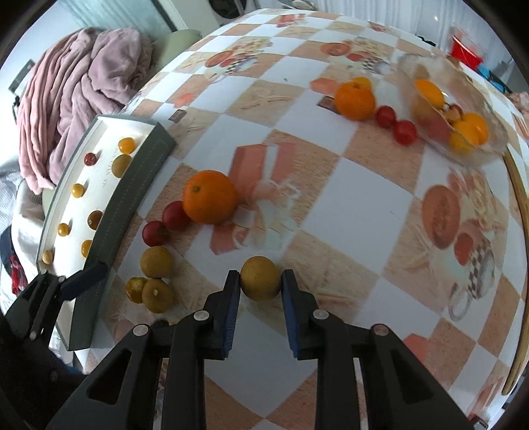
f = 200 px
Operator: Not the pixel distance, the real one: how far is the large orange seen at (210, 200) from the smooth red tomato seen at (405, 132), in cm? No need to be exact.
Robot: Around 16 centimetres.
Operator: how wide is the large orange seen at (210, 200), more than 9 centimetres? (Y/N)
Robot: N
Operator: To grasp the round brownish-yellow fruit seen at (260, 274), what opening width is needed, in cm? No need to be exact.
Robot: The round brownish-yellow fruit seen at (260, 274): about 2 centimetres.
